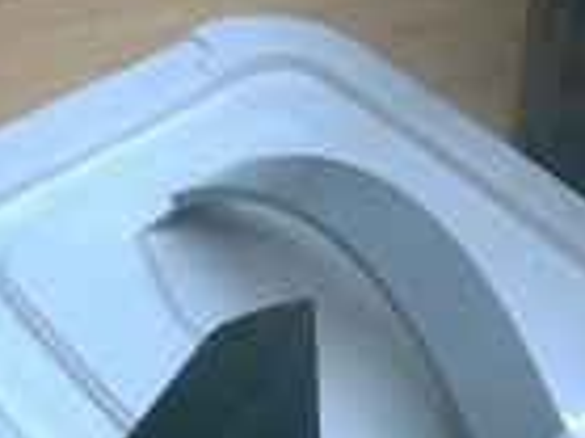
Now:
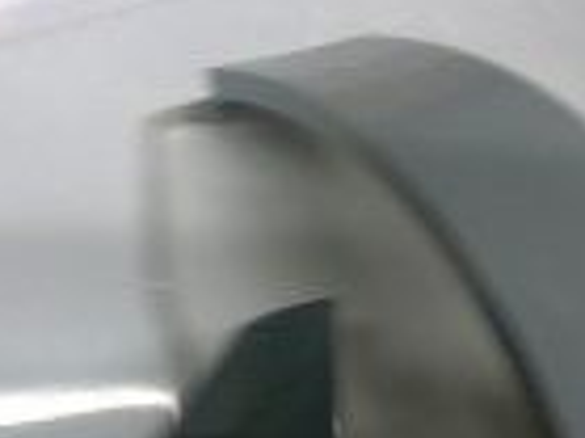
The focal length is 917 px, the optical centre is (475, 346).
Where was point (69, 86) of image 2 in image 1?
[83, 229]
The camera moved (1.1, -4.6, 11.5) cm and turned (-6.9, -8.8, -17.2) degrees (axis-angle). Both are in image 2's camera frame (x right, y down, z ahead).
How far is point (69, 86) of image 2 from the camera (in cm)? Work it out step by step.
In image 1: (83, 229)
Lens distortion: small
Corrected for the turn = (83, 229) rotated by (6.9, 8.8, 17.2) degrees = (296, 35)
Parallax in x = 296 - 69 = 227 px
Pixels from centre = 296 - 475 = -179 px
Depth = (focal length × move right - pixels from centre × move ahead) / parallax = (917 × 1.1 - (-179) × 11.5) / 227 = (1008.7 - (-2058.5)) / 227 = 3067.2 / 227 = 13.5 cm
